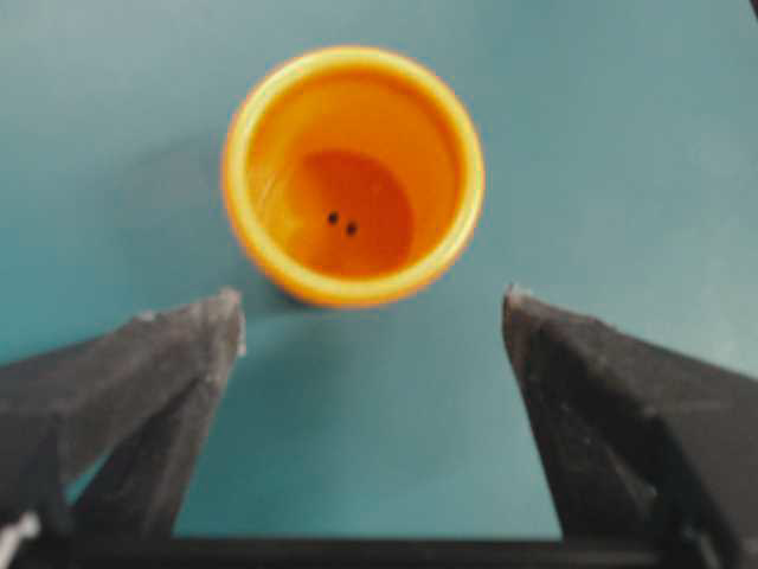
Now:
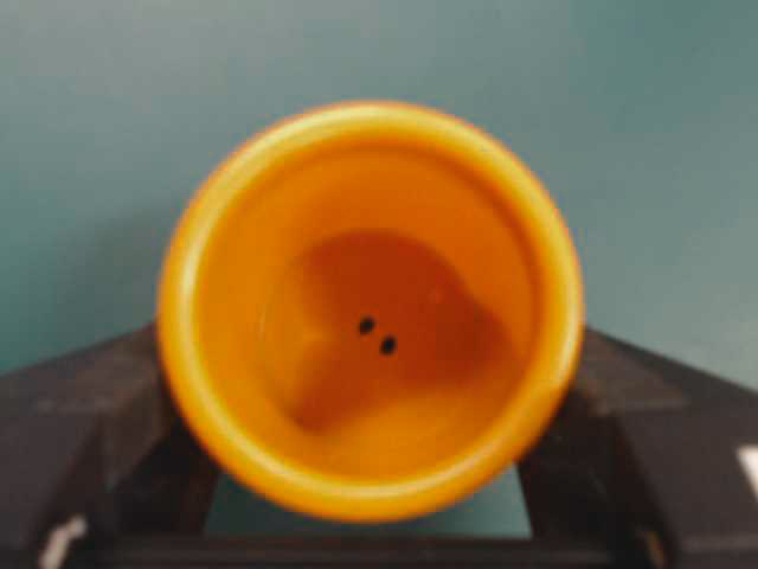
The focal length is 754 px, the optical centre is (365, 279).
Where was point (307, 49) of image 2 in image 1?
[269, 36]
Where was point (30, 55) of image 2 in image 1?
[81, 39]
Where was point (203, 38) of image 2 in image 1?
[198, 29]
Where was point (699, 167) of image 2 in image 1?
[539, 117]
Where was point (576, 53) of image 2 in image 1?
[453, 40]
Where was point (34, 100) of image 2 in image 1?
[84, 69]
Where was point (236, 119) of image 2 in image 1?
[221, 82]
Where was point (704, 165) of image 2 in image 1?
[542, 115]
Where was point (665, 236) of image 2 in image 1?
[516, 162]
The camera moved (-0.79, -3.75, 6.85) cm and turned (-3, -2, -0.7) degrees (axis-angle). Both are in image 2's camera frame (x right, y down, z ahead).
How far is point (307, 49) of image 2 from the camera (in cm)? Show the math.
Match in image 1: (269, 36)
Lens distortion: small
Without the rotation = (269, 36) rotated by (3, 2, 0.7) degrees = (297, -8)
Parallax in y = -8 − 49 = -57 px
Pixels from centre = -8 − 279 = -287 px
Depth = (focal length × move down − pixels from centre × move ahead) ÷ parallax = (754 × (-3.75) − (-287) × 6.85) ÷ (-57) = (-2827.5 − (-1965.95)) ÷ (-57) = -861.55 ÷ (-57) = 15.1 cm
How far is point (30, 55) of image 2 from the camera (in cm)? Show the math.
Match in image 1: (81, 39)
Lens distortion: small
Without the rotation = (81, 39) rotated by (3, 2, 0.7) degrees = (109, -5)
Parallax in x = 109 − 30 = 79 px
Pixels from centre = 109 − 365 = -256 px
Depth = (focal length × move right − pixels from centre × move ahead) ÷ parallax = (754 × (-0.79) − (-256) × 6.85) ÷ 79 = (-595.66 − (-1753.6)) ÷ 79 = 1157.94 ÷ 79 = 14.7 cm
